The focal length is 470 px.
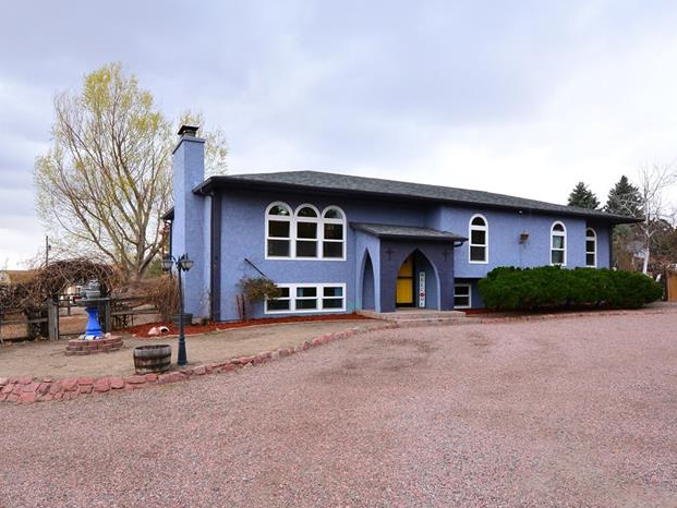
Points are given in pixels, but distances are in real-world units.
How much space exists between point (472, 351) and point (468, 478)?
5.74 meters

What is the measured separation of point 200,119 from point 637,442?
22254mm

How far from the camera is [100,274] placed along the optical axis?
14.3 metres

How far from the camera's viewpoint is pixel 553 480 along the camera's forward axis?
3.81m

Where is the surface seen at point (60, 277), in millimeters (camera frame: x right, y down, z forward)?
(-7847, 687, 13359)

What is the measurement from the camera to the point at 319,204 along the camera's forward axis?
50.9ft

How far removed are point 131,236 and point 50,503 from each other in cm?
2011

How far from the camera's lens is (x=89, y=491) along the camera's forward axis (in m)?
3.85

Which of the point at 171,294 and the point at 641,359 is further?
the point at 171,294

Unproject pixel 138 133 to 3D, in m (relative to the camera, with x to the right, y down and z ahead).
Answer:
(-8.93, -5.37, 21.33)

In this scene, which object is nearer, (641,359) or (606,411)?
(606,411)

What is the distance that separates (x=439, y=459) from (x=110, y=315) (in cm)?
1199

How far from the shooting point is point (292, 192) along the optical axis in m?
14.9

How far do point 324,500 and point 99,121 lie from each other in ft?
70.7

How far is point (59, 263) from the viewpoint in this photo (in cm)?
1348

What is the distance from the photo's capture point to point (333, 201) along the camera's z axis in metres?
15.7

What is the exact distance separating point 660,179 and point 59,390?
108 ft

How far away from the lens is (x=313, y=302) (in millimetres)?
15339

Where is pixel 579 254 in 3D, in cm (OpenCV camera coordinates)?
(1037, 5, 1982)

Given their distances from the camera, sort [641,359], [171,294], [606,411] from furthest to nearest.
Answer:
[171,294] → [641,359] → [606,411]

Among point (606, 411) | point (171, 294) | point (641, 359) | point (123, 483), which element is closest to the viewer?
point (123, 483)

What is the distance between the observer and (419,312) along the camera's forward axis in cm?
1500

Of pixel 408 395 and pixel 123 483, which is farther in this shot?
pixel 408 395
